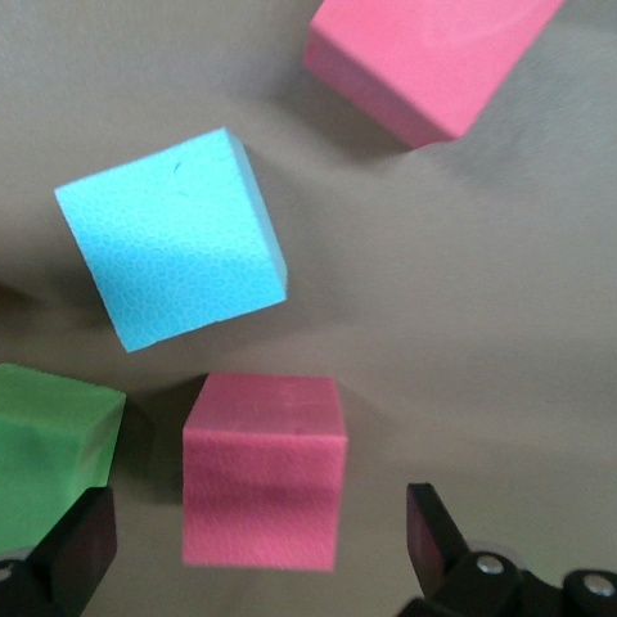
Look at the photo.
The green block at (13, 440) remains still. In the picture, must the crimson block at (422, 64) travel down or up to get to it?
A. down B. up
A. down
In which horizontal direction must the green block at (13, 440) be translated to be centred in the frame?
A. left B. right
B. right
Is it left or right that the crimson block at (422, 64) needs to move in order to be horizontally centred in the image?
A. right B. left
B. left
